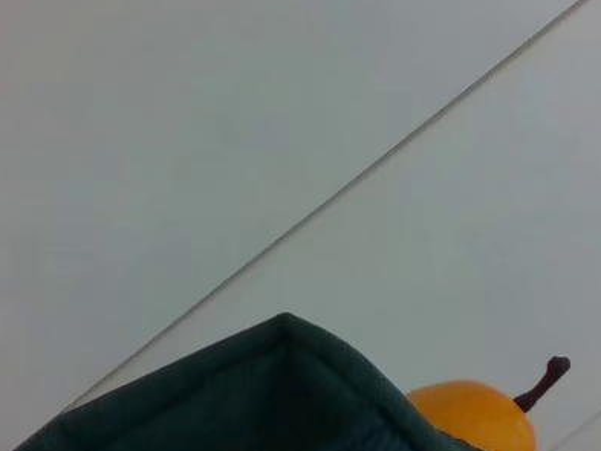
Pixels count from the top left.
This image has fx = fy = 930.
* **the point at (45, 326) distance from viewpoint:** 44.1 centimetres
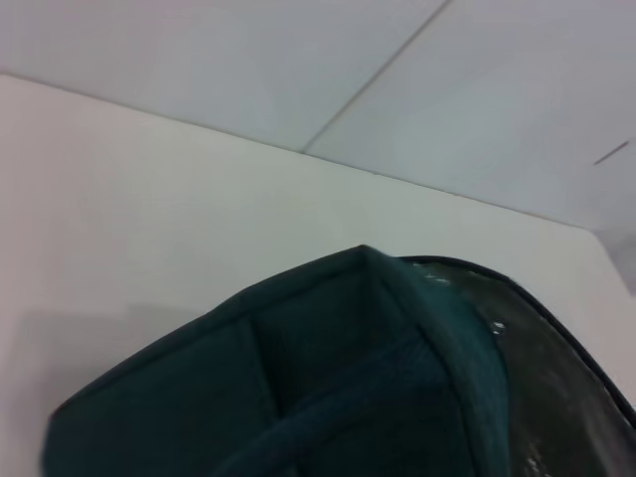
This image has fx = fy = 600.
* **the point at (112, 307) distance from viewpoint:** 33.6 centimetres
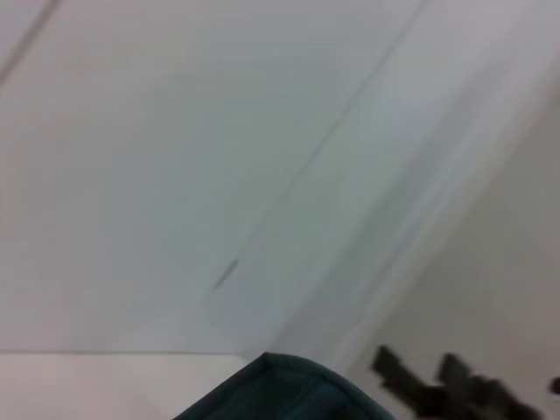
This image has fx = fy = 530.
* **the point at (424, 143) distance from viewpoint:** 88.0 centimetres
